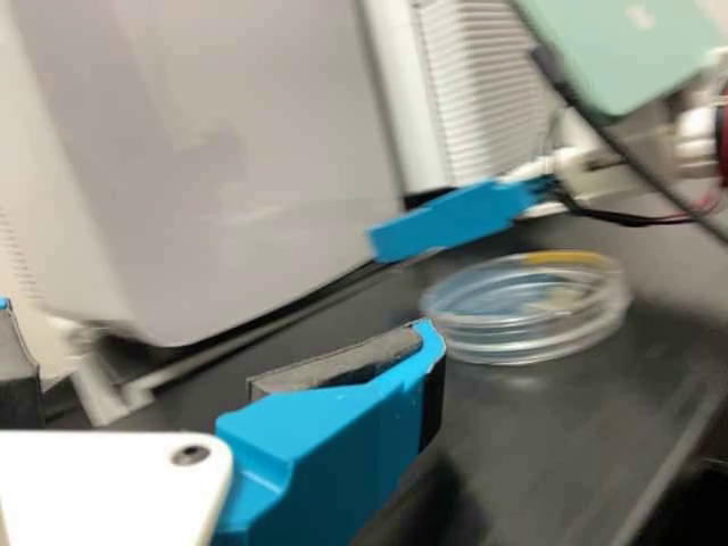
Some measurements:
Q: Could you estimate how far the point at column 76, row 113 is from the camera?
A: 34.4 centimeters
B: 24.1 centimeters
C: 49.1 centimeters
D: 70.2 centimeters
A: A
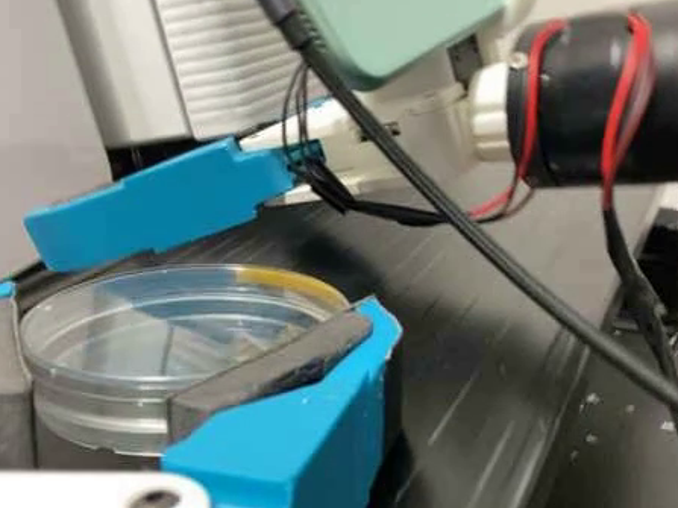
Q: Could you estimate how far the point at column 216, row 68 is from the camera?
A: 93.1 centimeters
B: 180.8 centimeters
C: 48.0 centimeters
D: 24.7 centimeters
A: C
